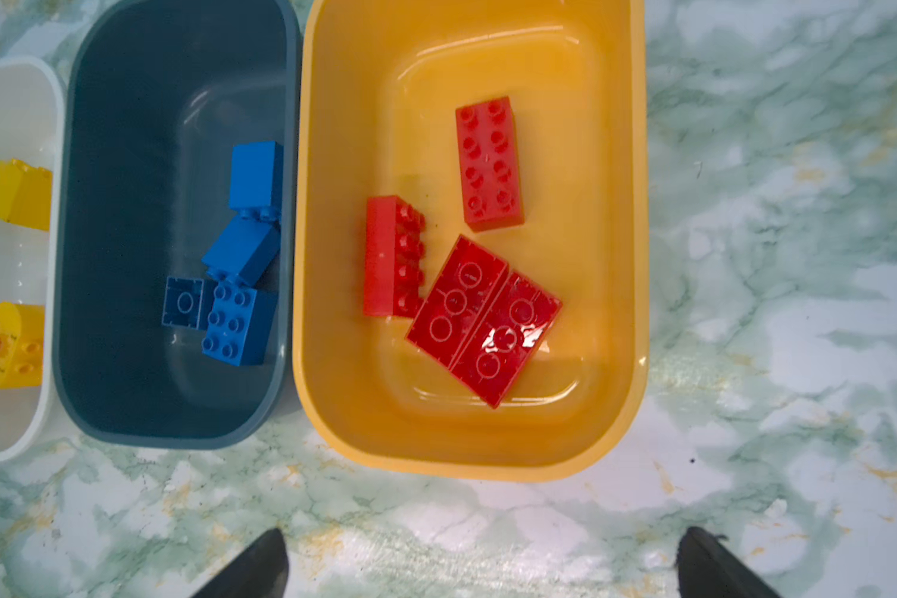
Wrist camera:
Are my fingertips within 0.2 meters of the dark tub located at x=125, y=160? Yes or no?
No.

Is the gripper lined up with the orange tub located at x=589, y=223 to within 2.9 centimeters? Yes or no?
No.

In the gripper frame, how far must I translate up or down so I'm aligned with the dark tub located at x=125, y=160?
Move the gripper 5.8 centimeters up.

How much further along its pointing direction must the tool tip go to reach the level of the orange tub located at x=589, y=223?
That'd be 16.2 centimeters.

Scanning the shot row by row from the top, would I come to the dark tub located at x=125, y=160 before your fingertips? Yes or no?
Yes.

